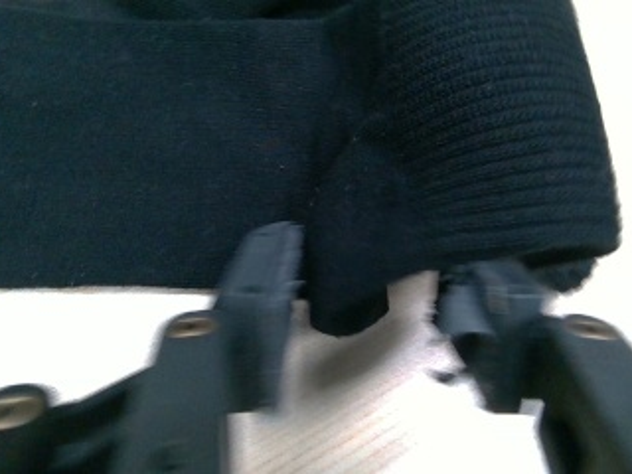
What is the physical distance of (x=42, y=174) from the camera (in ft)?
0.34

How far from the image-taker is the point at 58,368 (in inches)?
4.30

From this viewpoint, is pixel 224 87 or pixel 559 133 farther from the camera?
pixel 224 87

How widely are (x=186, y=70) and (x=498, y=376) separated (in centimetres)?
10.6

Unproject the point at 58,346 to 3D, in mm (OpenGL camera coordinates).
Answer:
(-66, -28, -111)

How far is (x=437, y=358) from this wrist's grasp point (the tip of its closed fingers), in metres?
0.03

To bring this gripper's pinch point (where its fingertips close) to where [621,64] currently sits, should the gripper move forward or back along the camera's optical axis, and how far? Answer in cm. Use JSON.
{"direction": "forward", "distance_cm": 4.9}

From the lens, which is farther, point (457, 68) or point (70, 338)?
point (70, 338)

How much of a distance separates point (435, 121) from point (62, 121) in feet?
0.30

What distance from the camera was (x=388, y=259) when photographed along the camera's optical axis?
3.33 inches

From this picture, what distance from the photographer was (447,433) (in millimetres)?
108

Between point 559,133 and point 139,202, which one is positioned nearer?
point 559,133

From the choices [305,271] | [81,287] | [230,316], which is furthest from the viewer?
[81,287]

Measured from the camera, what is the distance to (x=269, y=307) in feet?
0.24

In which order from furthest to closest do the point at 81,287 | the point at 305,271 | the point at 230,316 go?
the point at 81,287 → the point at 305,271 → the point at 230,316

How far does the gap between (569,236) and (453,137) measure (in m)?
0.03

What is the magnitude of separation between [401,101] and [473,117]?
0.01 metres

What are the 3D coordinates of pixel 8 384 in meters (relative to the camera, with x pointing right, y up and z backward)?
(-0.075, -0.036, -0.107)

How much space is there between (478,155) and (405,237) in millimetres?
21

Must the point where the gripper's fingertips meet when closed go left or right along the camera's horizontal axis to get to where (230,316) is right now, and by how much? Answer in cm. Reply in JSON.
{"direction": "left", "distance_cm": 2.8}

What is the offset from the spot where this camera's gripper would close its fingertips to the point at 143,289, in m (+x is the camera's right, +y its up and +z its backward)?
(-0.059, -0.006, -0.002)

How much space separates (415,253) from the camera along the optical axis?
0.08 m

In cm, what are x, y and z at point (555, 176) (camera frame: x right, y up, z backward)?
(4.3, 1.1, -7.5)

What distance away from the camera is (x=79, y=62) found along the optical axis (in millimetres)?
113

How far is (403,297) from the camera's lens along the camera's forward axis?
11.9 cm

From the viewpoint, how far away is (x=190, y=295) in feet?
0.33

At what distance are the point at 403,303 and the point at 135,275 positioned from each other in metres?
0.07
